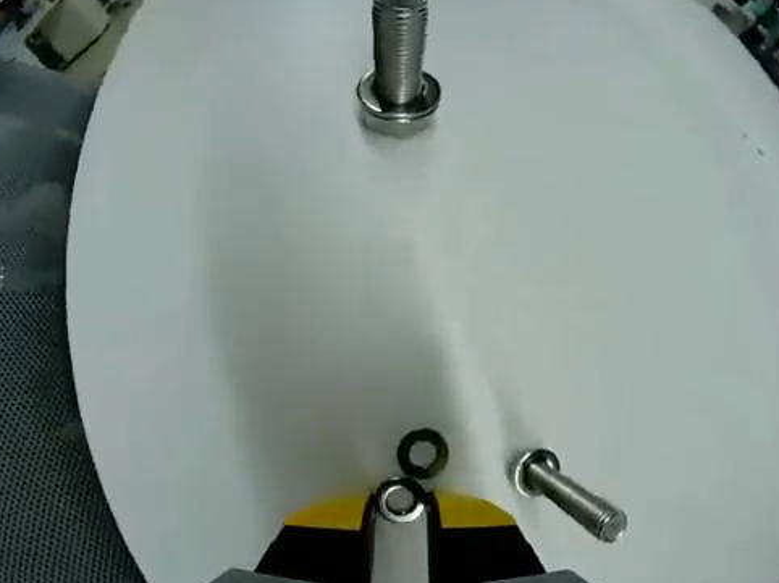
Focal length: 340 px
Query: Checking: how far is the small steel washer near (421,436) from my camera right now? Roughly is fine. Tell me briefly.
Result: The small steel washer near (421,436) appears at a camera distance of 5 inches.
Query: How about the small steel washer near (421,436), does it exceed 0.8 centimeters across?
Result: yes
